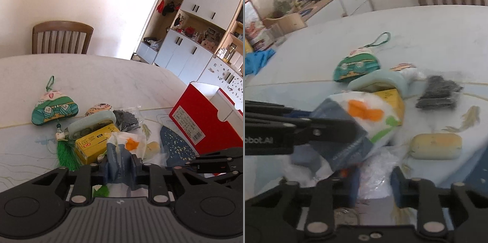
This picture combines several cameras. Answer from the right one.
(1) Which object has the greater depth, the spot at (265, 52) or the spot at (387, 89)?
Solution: The spot at (265, 52) is further.
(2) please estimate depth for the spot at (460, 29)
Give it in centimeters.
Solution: Around 31.9 cm.
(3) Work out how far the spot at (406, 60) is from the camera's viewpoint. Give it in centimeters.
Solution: Its depth is about 30.6 cm.
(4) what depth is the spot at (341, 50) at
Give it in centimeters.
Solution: Around 41.0 cm.
